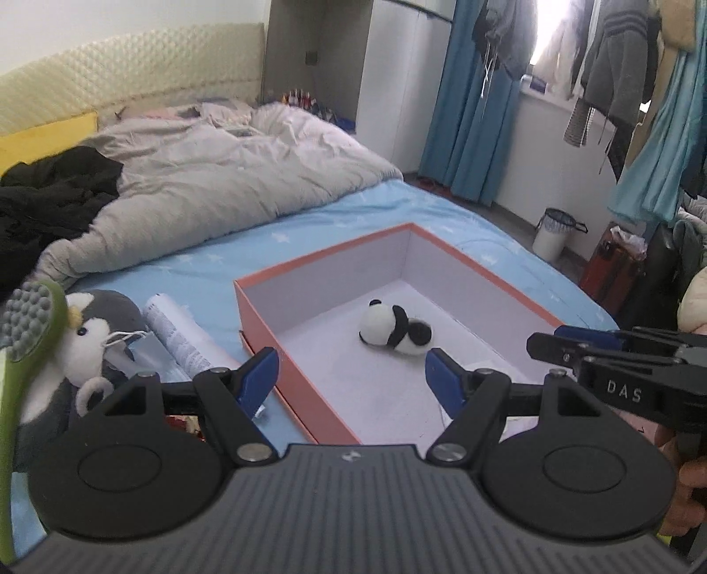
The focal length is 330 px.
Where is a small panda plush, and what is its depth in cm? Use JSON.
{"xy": [393, 329], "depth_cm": 44.5}
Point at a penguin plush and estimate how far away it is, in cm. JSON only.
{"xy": [93, 327], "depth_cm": 30.2}
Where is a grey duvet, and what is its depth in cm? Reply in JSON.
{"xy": [212, 186], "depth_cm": 59.4}
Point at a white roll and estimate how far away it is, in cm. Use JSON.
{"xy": [186, 336], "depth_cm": 37.3}
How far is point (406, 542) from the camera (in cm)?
3.7
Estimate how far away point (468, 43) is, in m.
1.75
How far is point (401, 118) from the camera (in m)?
2.03
